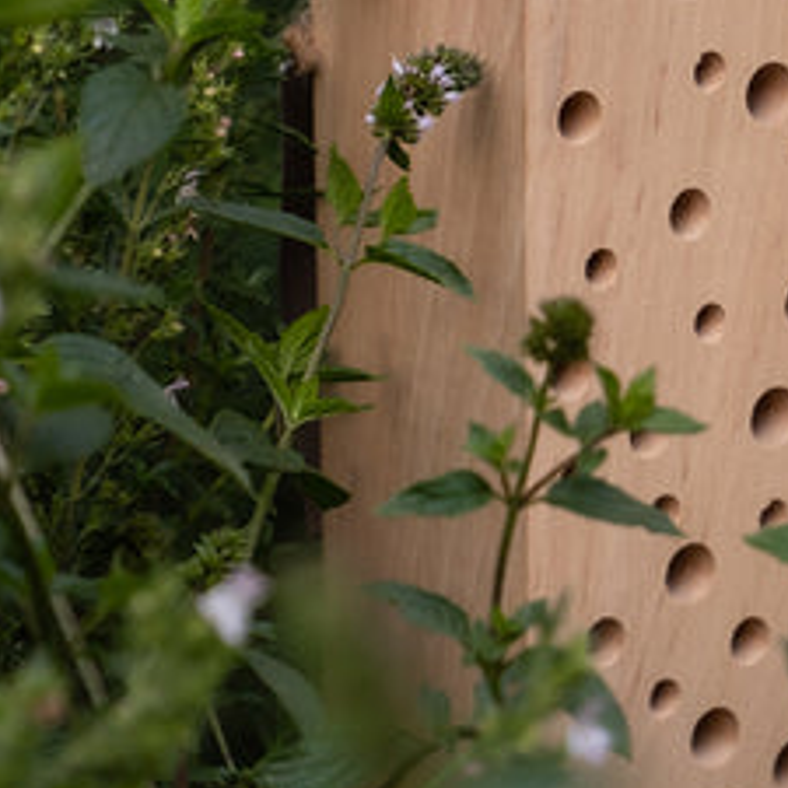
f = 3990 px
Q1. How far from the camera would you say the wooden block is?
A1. 83.6 centimetres

